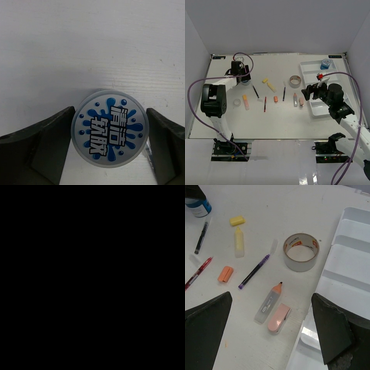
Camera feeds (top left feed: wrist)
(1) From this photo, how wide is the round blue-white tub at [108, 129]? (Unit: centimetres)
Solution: 6.2 cm
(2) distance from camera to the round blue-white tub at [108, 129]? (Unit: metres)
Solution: 0.121 m, roughly.
